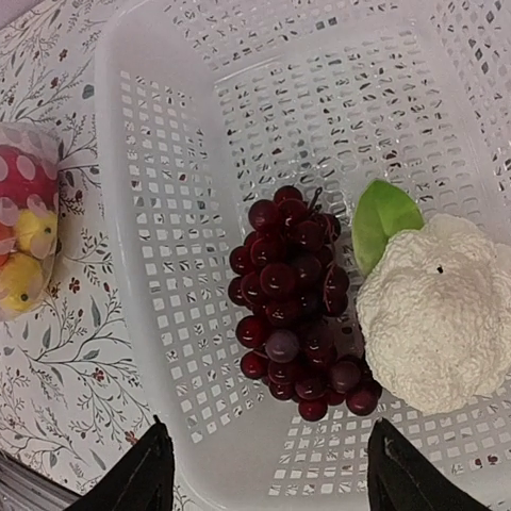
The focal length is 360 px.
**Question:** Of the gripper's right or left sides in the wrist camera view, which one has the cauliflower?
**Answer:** Right.

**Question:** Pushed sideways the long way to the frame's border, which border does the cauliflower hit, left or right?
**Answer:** Left.

